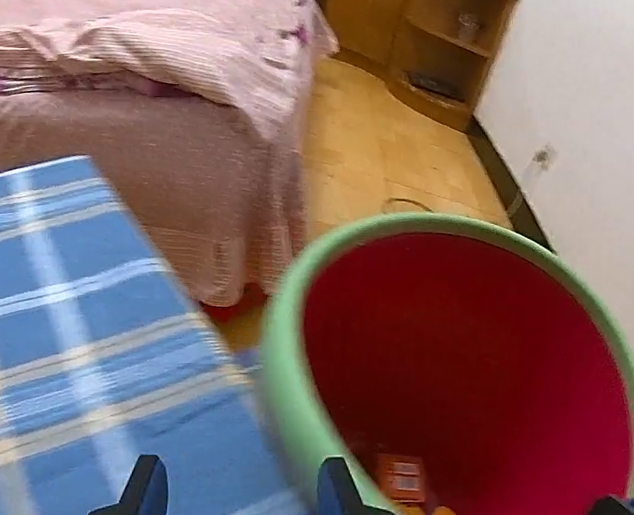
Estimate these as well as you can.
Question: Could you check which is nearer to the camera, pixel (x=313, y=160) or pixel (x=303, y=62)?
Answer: Looking at pixel (x=313, y=160) and pixel (x=303, y=62), what sits nearer the lens is pixel (x=303, y=62).

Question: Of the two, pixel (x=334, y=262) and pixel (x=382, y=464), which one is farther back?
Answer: Between pixel (x=334, y=262) and pixel (x=382, y=464), the one lying at greater depth is pixel (x=382, y=464).

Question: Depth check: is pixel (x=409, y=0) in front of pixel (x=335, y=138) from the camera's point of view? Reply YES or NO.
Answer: NO

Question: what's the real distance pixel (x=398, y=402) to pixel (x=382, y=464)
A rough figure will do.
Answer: The straight-line distance between pixel (x=398, y=402) and pixel (x=382, y=464) is 58 millimetres.

